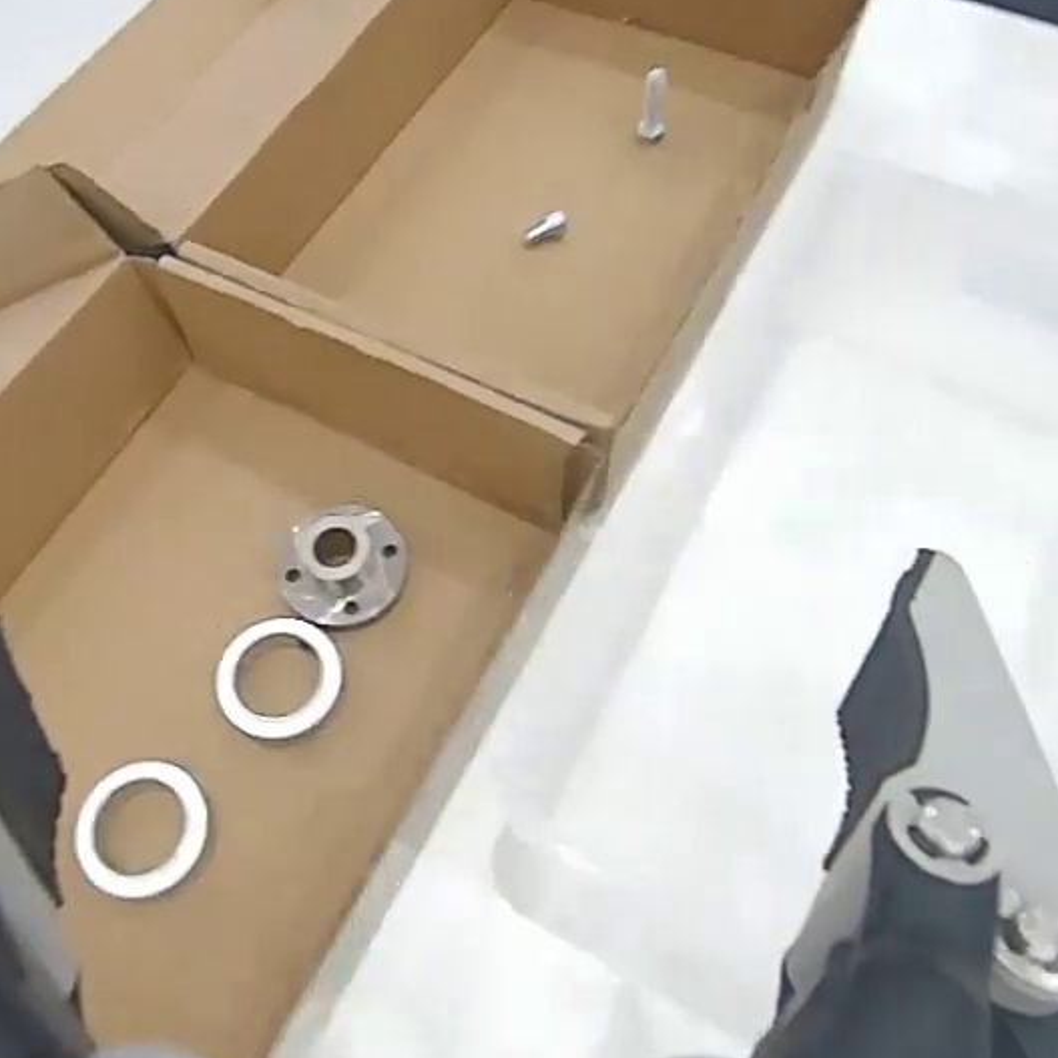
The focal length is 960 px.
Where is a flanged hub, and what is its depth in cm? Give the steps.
Position in the image: (346, 561)
Edge pixels: (344, 504), (344, 629)
Apparent size = 629 − 504 = 125 px
Actual size ≈ 5.1 cm
Distance from the camera = focal length × actual size / apparent size = 960 × 5.1 / 125 = 39.2 cm
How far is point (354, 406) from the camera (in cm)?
42.1
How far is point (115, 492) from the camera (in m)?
0.441
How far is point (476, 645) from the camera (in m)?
0.390
